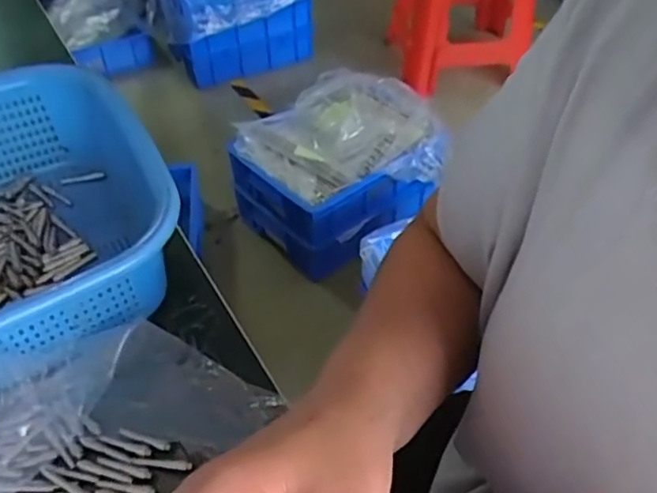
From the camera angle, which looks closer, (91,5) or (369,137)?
(369,137)

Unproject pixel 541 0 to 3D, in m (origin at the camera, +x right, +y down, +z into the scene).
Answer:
(0.694, -0.802, 2.020)

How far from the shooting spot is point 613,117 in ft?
0.771

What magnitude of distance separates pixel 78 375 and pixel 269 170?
42.56 inches

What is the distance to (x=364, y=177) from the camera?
132.2cm

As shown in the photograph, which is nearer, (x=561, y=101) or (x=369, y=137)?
(x=561, y=101)

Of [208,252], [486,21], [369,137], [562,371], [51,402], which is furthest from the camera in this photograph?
[486,21]

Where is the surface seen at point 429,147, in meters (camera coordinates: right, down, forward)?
(0.216, -0.211, 1.327)

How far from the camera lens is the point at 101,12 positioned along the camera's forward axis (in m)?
2.540

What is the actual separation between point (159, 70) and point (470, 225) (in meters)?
2.249

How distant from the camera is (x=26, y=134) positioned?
445mm

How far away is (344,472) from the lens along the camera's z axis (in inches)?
8.50

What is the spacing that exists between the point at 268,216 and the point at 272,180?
4.00 inches

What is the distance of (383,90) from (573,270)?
1.280 meters

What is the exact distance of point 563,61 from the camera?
256 millimetres

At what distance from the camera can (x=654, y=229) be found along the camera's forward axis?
209mm

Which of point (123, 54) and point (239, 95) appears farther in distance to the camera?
point (123, 54)

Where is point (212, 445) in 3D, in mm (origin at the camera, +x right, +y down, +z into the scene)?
(-58, 99, 316)

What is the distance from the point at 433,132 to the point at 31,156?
1.003 meters

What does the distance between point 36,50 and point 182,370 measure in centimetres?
57.0

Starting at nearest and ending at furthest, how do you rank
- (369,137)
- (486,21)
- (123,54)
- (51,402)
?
(51,402) → (369,137) → (486,21) → (123,54)

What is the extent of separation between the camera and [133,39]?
2.326 m

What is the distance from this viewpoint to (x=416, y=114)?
138.7 centimetres
